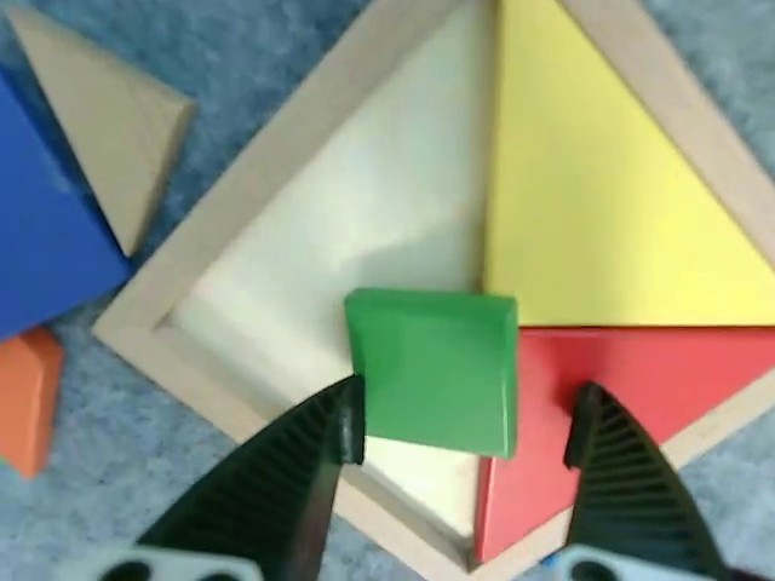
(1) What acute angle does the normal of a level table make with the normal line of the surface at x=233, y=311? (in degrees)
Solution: Approx. 1°
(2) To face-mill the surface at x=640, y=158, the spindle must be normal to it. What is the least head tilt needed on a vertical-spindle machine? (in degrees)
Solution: Approx. 1°
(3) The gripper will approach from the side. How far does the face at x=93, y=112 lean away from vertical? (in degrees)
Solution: Approx. 89°
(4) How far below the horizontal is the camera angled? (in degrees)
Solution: Approx. 67°
